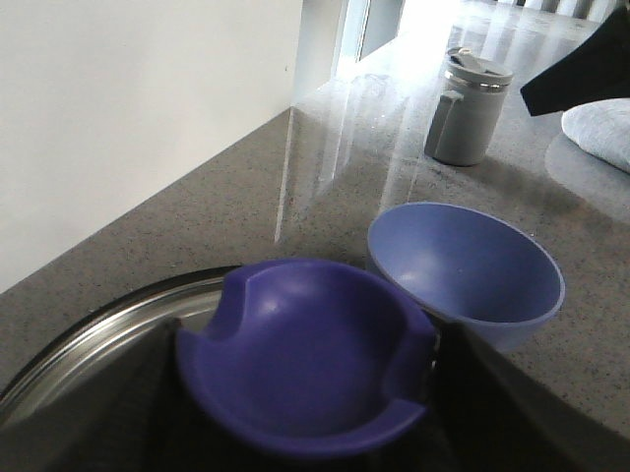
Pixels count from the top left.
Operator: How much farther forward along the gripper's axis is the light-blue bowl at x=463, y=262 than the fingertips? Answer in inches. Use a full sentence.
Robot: The light-blue bowl at x=463, y=262 lies ahead of the gripper tips, along the gripper axis, by 11.8 in.
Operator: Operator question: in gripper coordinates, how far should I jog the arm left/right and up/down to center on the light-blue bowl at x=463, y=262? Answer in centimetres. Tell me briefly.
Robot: Go 13.9 cm right and 12.2 cm down.
